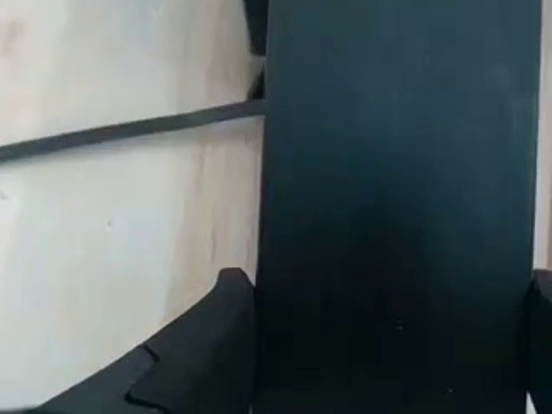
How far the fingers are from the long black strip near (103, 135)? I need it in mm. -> 106
